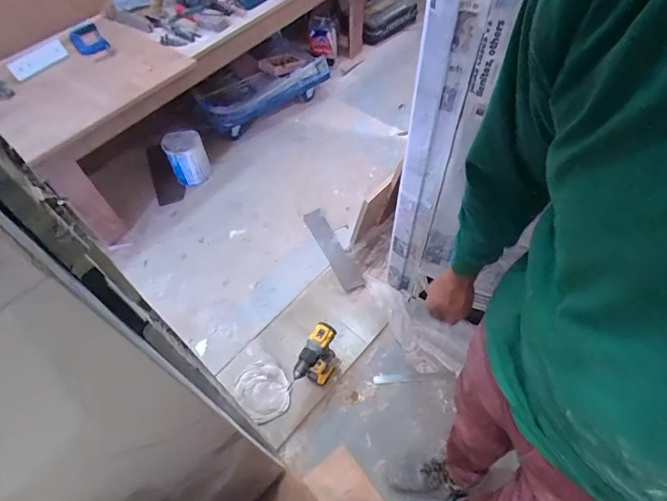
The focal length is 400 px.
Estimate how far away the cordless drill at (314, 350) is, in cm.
125.7
